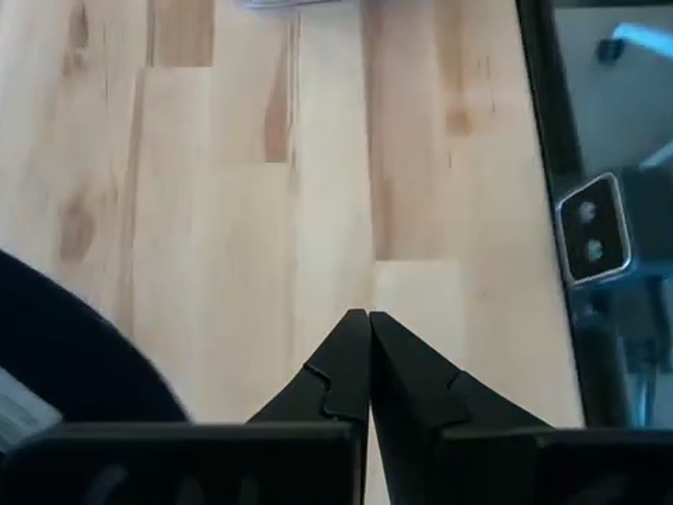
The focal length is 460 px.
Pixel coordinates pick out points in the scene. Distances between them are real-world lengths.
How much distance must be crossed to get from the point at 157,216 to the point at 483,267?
0.174m

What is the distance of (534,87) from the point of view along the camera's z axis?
0.263 m

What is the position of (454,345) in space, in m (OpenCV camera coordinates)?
(0.059, 0.046, 0.224)

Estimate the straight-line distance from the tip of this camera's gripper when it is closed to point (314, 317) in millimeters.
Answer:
121

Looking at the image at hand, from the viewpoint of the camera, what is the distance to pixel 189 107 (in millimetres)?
263

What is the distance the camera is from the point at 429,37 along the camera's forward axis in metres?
0.274

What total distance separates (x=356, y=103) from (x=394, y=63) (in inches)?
1.37

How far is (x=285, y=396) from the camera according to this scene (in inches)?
2.57

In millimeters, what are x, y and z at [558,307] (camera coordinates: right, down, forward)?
(112, 28, 228)

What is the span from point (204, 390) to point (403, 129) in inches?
6.87

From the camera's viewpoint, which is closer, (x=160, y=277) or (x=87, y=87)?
(x=160, y=277)

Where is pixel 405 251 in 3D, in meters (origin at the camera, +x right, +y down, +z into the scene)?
(0.036, 0.000, 0.237)

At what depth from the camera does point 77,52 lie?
274 mm

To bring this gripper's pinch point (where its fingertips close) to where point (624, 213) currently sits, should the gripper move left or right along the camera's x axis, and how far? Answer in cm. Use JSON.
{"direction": "right", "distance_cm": 11.0}

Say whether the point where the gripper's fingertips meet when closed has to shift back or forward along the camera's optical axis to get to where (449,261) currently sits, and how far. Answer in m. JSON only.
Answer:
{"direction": "forward", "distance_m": 0.126}

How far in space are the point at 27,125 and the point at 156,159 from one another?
0.268ft

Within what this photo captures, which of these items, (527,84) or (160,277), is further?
(527,84)

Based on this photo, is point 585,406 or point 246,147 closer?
point 585,406

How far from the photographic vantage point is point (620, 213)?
0.189m

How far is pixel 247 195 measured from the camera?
0.247m

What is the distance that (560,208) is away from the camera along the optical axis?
23.4cm

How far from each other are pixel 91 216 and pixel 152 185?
3.6cm

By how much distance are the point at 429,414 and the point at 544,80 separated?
0.260 m

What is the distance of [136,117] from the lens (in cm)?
26.1

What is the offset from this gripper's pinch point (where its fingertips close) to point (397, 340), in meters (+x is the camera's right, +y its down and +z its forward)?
(0.002, -0.003, -0.022)
